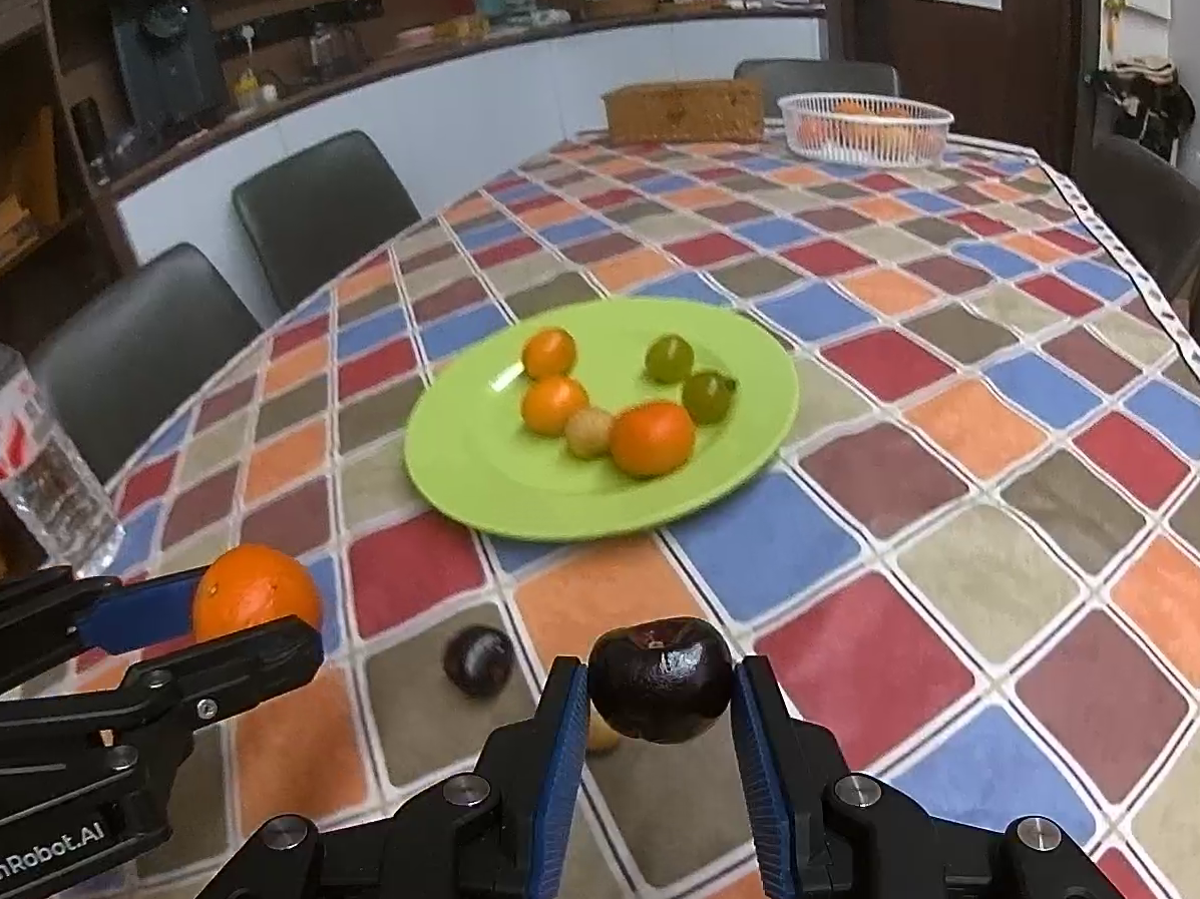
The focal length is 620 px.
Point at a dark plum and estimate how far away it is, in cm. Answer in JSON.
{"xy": [662, 680], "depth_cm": 11.1}
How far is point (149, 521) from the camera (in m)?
0.34
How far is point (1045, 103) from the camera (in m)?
1.59
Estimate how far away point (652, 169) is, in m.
0.75
